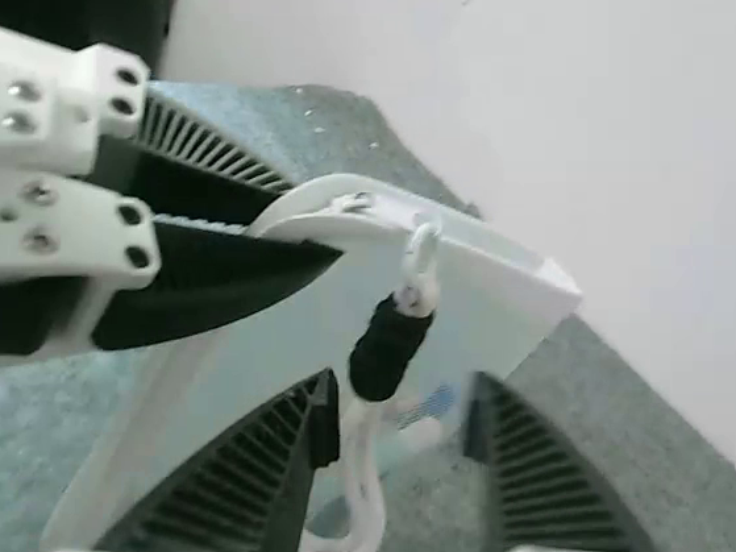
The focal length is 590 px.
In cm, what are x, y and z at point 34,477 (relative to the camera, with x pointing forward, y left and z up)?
(30.3, 16.5, -10.0)

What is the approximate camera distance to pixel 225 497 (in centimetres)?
9.8

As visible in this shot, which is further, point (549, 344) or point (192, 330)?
point (549, 344)

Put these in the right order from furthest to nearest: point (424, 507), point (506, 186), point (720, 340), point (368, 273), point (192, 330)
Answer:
point (506, 186)
point (720, 340)
point (424, 507)
point (368, 273)
point (192, 330)

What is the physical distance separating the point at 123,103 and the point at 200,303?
5.1cm

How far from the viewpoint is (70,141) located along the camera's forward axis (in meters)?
0.124

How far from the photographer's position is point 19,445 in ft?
1.022

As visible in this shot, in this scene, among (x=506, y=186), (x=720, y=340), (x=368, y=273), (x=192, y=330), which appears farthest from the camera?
(x=506, y=186)

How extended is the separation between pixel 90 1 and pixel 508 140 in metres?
0.895

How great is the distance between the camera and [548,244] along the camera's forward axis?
584mm

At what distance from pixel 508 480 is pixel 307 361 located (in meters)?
0.119

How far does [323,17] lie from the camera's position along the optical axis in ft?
2.693

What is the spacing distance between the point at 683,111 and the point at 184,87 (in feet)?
1.625

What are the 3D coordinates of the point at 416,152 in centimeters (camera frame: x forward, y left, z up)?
(71.3, -5.9, 15.0)

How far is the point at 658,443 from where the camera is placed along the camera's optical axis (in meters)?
0.462

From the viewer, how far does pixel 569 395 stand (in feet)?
1.546

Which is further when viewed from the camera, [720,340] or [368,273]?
[720,340]

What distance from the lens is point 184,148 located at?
15.7 centimetres

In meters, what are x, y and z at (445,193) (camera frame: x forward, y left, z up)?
(0.665, -0.088, 0.094)

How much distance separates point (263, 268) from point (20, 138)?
6.4 centimetres

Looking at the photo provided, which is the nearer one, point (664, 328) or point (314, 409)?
point (314, 409)

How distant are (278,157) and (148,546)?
0.548m

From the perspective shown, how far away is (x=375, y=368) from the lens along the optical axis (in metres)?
0.173
